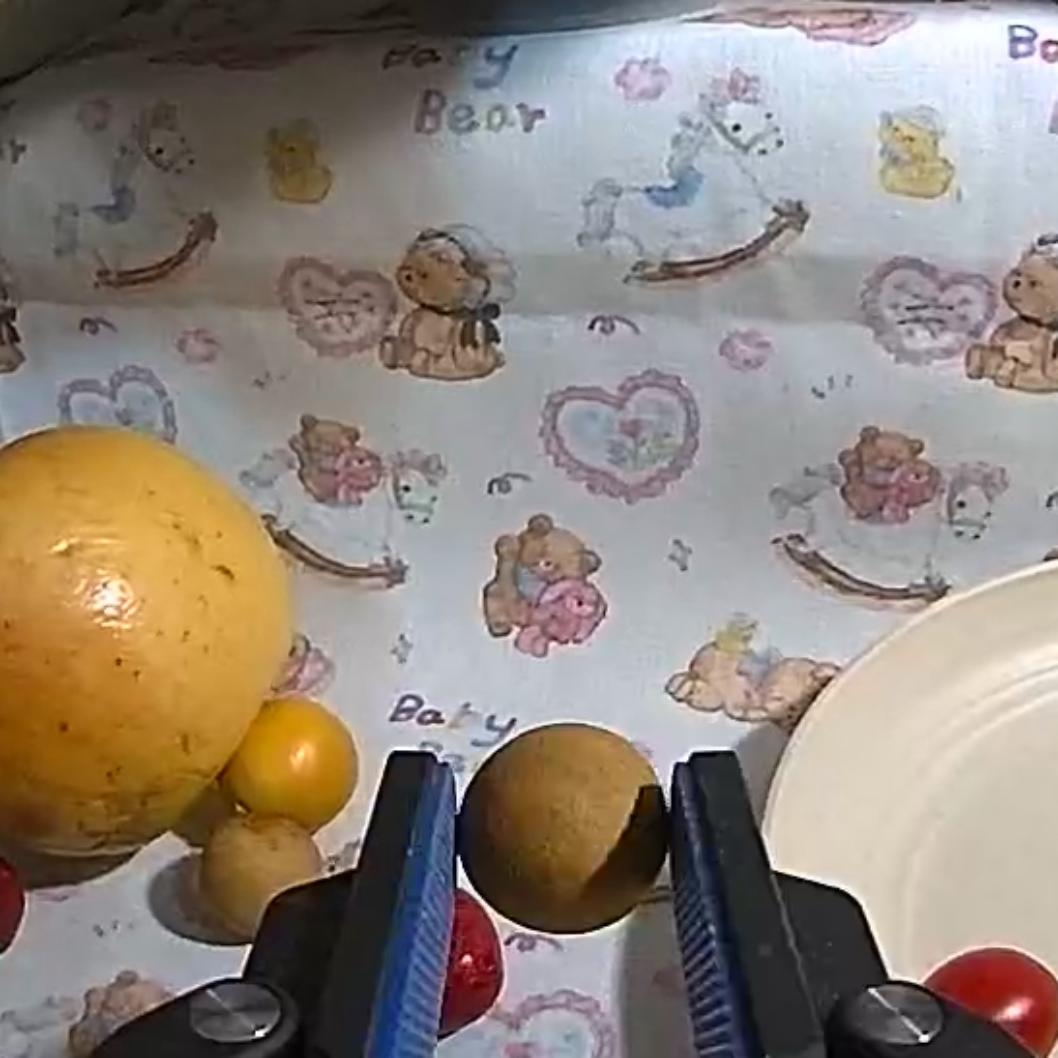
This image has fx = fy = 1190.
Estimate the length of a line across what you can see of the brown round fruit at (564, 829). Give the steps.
Actual size ≈ 2.4 cm
Edges: (564, 722), (564, 937)
Apparent size = 937 - 722 = 215 px
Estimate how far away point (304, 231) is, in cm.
26.2
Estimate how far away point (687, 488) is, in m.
0.277
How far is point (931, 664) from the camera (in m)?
0.240
